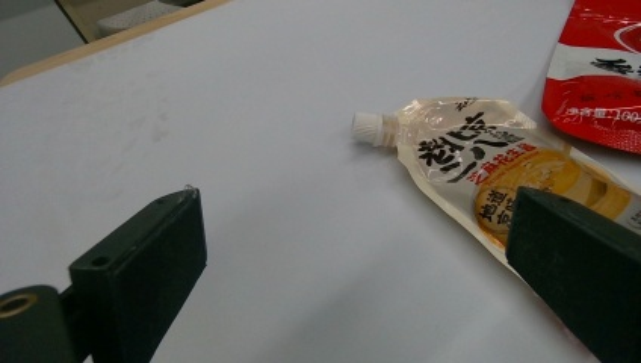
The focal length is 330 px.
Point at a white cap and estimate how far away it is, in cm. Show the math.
Pixel: (368, 132)
Endpoints: (353, 127), (383, 131)
Span in pixels = sqrt((383 - 353)**2 + (131 - 127)**2) = 30 px
Physical span ~ 1.8 cm
Depth = focal length * physical span / span in pixels = 330 * 1.8 / 30 = 19.8 cm
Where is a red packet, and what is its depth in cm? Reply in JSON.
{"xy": [593, 82], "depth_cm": 20.1}
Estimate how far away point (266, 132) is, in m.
0.232
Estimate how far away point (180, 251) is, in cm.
7.9
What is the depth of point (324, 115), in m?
0.237
